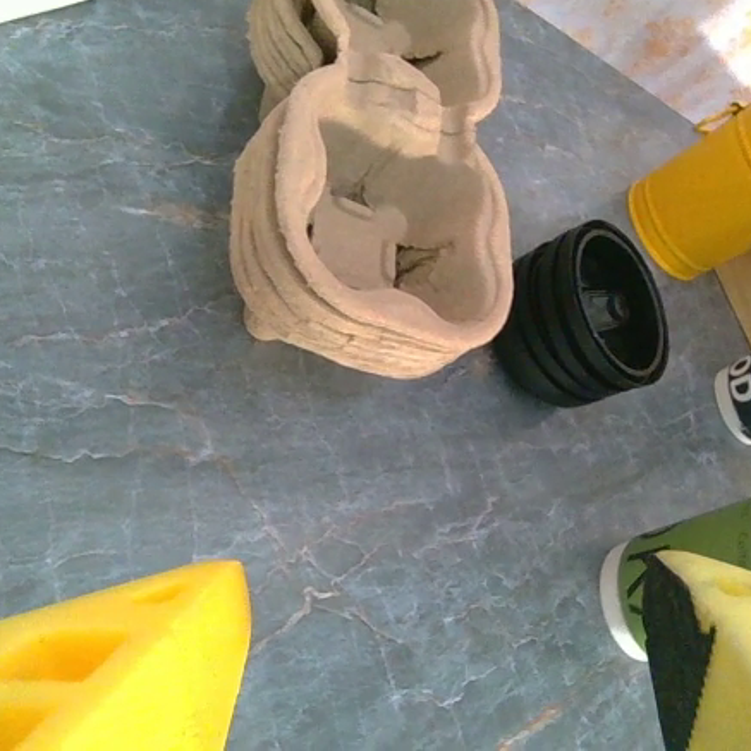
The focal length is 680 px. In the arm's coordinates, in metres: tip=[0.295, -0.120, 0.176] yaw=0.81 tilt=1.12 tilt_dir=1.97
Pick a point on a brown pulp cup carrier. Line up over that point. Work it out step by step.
Brown pulp cup carrier: at (377, 219)
Spot straight below the gripper: (105, 662)
Error right in the picture ~ 0.060 m
Error up in the picture ~ 0.176 m
Picture right, in the arm's axes = (cos(yaw), sin(yaw)) = (cos(0.81), sin(0.81)) = (0.689, 0.724)
Picture up, in the arm's axes = (-sin(yaw), cos(yaw)) = (-0.724, 0.689)
Move = error right * picture right + error up * picture up = 0.060 * (0.689, 0.724) + 0.176 * (-0.724, 0.689) = (-0.086, 0.165) m
New position = tip + move = (0.295, -0.120) + (-0.086, 0.165) = (0.209, 0.045) m
Distance to move = sqrt((-0.086)**2 + 0.165**2) = 0.186 m
Already lined up (within 0.02 m)? 0.186 >= 0.02, so no
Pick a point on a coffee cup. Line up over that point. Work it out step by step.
Coffee cup: at (729, 535)
Spot straight below the gripper: (105, 662)
Error right in the picture ~ 0.221 m
Error up in the picture ~ 0.055 m
Picture right, in the arm's axes = (cos(yaw), sin(yaw)) = (cos(0.81), sin(0.81)) = (0.689, 0.724)
Picture up, in the arm's axes = (-sin(yaw), cos(yaw)) = (-0.724, 0.689)
Move = error right * picture right + error up * picture up = 0.221 * (0.689, 0.724) + 0.055 * (-0.724, 0.689) = (0.112, 0.198) m
New position = tip + move = (0.295, -0.120) + (0.112, 0.198) = (0.407, 0.078) m
Distance to move = sqrt(0.112**2 + 0.198**2) = 0.227 m
Already lined up (within 0.02 m)? 0.227 >= 0.02, so no
